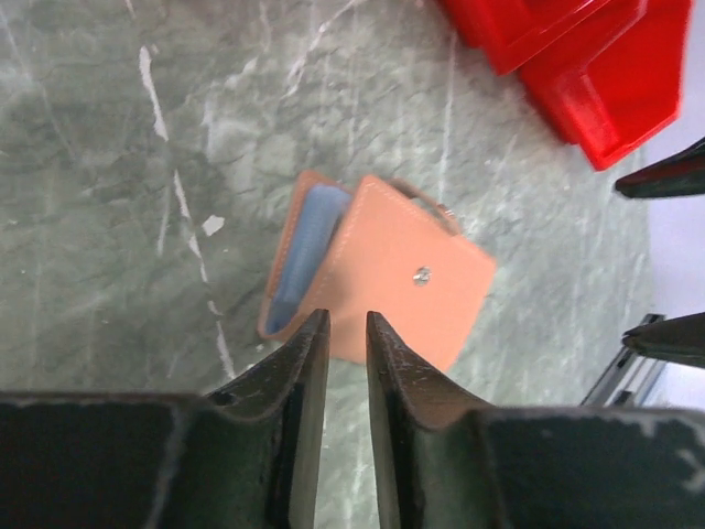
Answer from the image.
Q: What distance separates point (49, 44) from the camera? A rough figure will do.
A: 127 mm
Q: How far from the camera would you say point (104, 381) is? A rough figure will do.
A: 140 mm
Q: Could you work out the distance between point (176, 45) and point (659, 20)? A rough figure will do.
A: 390 mm
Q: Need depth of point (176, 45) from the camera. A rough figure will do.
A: 152 mm
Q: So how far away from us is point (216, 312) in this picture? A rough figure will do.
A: 165 mm
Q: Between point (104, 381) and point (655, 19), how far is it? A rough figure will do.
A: 460 mm
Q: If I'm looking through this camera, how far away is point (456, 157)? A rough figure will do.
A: 268 mm
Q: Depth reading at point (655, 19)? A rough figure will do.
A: 350 mm
